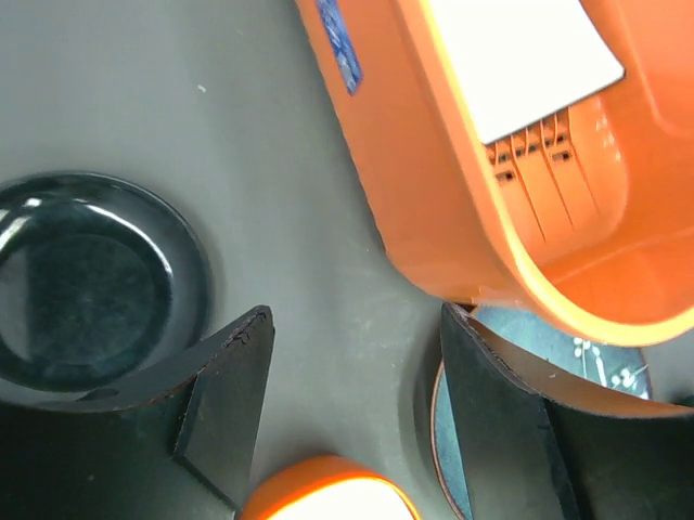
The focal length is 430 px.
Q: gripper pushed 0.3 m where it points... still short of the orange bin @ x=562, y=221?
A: No
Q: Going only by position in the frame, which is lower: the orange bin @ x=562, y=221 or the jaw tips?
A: The jaw tips
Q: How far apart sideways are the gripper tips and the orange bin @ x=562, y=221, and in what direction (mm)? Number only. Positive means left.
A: -170
